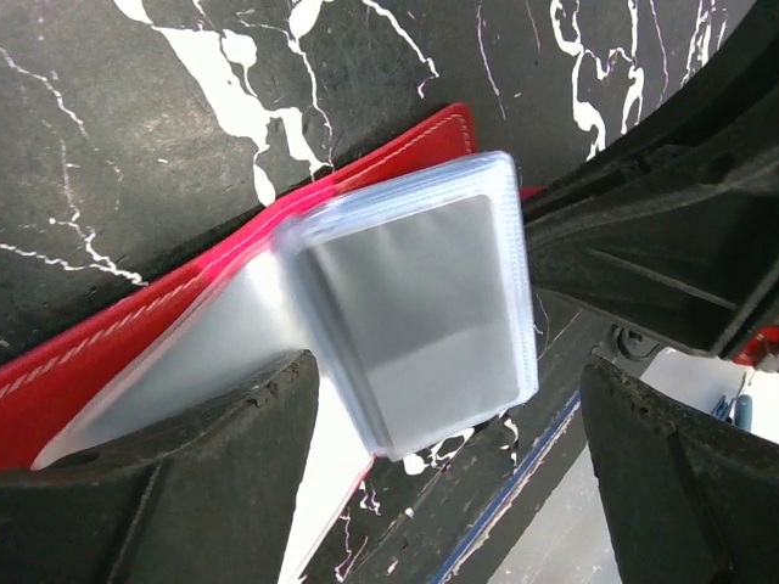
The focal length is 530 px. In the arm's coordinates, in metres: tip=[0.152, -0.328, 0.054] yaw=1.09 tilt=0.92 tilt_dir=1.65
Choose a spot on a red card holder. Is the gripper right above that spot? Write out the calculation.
Red card holder: at (11, 410)
Where the gripper would land: (413, 343)
Error right in the image: about -0.090 m
Error up in the image: about 0.013 m (measured parallel to the ground, though from here the point appears below the landing spot)
Image right, in the arm's axes = (cos(yaw), sin(yaw)) = (cos(1.09), sin(1.09)) = (0.462, 0.887)
Image up, in the arm's axes = (-sin(yaw), cos(yaw)) = (-0.887, 0.462)
Move = error right * image right + error up * image up = -0.090 * (0.462, 0.887) + 0.013 * (-0.887, 0.462) = (-0.053, -0.074) m
New position = tip + move = (0.152, -0.328) + (-0.053, -0.074) = (0.099, -0.402) m
Length of the move = sqrt((-0.053)^2 + (-0.074)^2) = 0.091 m
Lined up (within 0.02 m)? 0.091 >= 0.02, so no
